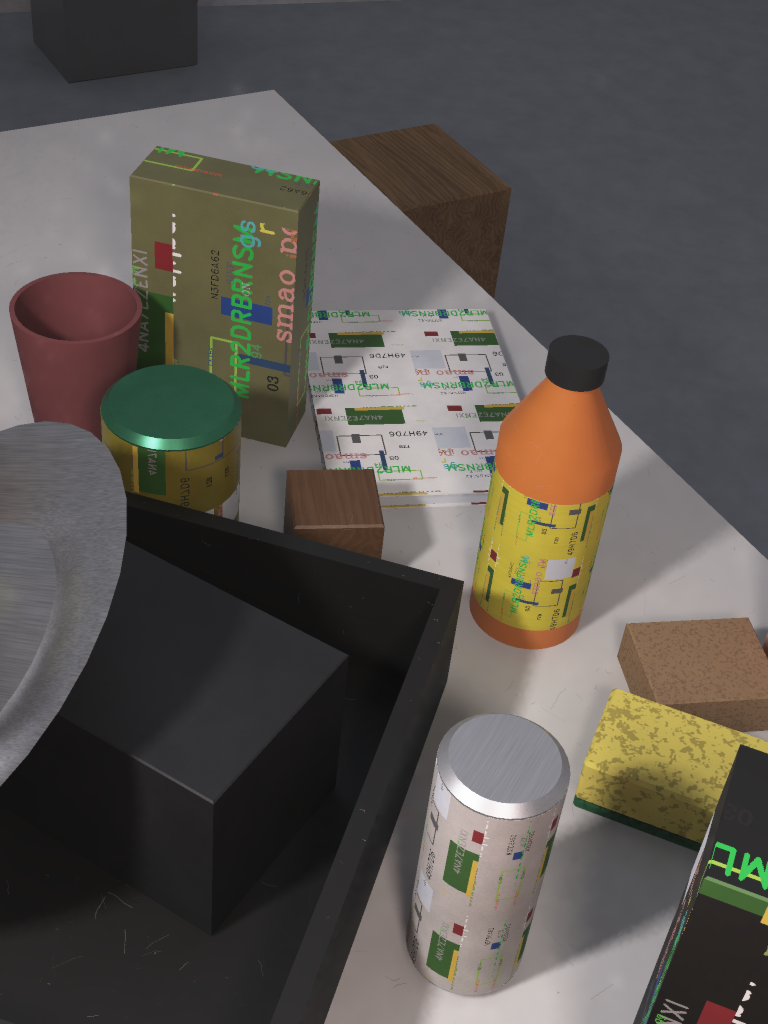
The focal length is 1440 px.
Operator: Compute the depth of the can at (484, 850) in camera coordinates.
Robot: 56.1 centimetres
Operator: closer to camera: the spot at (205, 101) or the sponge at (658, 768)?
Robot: the sponge at (658, 768)
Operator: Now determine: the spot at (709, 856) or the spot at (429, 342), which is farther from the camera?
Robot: the spot at (429, 342)
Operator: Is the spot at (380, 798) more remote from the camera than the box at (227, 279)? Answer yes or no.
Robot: no
